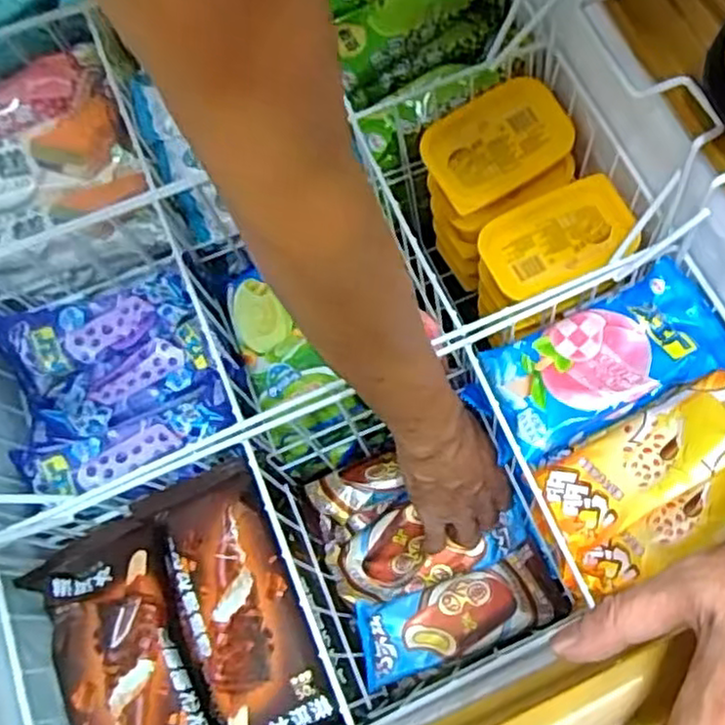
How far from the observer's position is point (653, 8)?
1.511 ft

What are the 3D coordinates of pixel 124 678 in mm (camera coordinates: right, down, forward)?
(-155, 212, 481)

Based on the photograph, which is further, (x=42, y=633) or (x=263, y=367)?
(x=263, y=367)

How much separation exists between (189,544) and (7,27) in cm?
50.2

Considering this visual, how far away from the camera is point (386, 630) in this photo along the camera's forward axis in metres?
0.582

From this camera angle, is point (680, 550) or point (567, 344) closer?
point (680, 550)

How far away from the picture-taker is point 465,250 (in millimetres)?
646

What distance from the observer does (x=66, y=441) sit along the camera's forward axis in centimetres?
58.8

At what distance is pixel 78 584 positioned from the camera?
52.3 cm

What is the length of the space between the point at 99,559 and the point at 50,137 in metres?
0.384

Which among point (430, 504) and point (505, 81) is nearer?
point (430, 504)

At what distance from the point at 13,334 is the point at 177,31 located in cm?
43.4

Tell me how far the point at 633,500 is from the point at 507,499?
0.159 metres

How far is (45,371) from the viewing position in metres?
0.627

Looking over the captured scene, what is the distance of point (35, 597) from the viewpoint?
516 millimetres

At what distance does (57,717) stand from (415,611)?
0.265m

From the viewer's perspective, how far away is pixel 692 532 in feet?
1.400

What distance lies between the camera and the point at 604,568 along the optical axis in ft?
1.470

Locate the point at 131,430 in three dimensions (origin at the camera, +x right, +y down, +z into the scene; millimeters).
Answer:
(-177, 56, 584)

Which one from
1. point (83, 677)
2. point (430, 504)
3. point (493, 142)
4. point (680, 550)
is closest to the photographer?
point (680, 550)

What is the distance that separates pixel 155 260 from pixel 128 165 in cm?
8.4

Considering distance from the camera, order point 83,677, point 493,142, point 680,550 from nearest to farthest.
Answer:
point 680,550 → point 83,677 → point 493,142

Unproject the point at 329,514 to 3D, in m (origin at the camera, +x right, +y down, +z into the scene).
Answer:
(-0.025, 0.127, 0.580)
